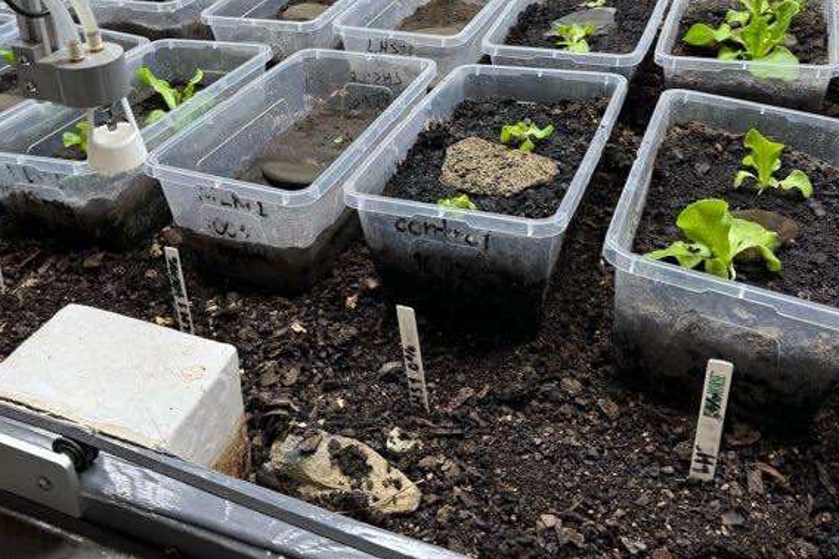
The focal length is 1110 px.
Operator: Which of these two is further from the camera: the flat gray stone @ column 494, row 169, the concrete block @ column 130, row 385?
Robot: The flat gray stone.
Operator: How long does the flat gray stone @ column 494, row 169 measure from end to end (mm)?
Robot: Approximately 92 millimetres.
Operator: How long is the stone on soil surface @ column 341, row 471 please (mm)?
Robot: Approximately 98 millimetres.
Operator: How long would a straight line from the clear plastic bin @ column 746, row 312 to the stone on soil surface @ column 341, row 471 be (mm)?
Robot: Approximately 269 millimetres.
